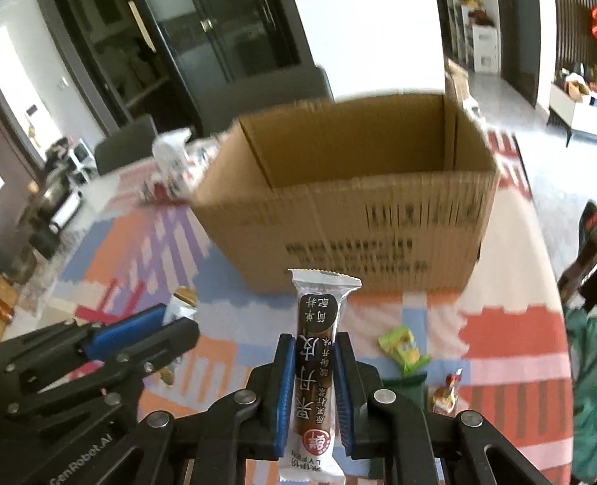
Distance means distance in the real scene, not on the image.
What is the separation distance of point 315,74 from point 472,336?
0.63 m

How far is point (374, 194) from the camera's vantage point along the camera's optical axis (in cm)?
17.6

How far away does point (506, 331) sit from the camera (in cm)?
21.1

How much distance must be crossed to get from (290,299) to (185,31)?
1.61 metres

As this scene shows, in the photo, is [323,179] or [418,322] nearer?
[418,322]

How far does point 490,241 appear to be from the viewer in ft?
0.92

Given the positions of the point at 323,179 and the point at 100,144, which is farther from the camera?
the point at 100,144

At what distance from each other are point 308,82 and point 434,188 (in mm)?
576

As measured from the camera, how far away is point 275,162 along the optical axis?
0.34 metres

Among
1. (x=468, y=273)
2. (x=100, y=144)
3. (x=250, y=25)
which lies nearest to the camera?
(x=468, y=273)

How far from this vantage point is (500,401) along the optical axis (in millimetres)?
173

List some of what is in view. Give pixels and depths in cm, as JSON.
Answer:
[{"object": "brown bar", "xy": [315, 371], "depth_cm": 10.1}, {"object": "green packet", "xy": [402, 343], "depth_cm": 23.3}, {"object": "dark green pack", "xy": [407, 385], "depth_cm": 20.5}, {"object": "red-gold sweet", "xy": [447, 393], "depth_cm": 18.6}]

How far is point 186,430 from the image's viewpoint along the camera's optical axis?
0.06 meters

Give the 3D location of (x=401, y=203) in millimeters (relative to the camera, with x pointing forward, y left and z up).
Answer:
(177, -66, 26)

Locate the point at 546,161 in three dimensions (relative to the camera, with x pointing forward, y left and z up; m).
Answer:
(1.275, -1.554, 0.558)

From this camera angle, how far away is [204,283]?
365 mm

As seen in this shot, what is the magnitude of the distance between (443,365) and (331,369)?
171 millimetres

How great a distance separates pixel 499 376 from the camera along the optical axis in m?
0.19
